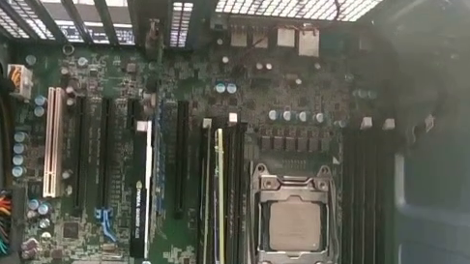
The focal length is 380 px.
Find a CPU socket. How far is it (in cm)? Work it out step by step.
Position in the image: (290, 242)
Edge pixels: (251, 225), (335, 225)
Size in pixels = 335 − 251 = 84 px
Actual size ≈ 7.2 cm
Depth = focal length × actual size ÷ size in pixels = 380 × 7.2 ÷ 84 = 32.6 cm
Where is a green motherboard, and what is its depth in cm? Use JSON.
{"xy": [278, 91], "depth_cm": 33.0}
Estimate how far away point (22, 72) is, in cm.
28.9
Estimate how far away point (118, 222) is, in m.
0.311
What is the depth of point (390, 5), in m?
0.266
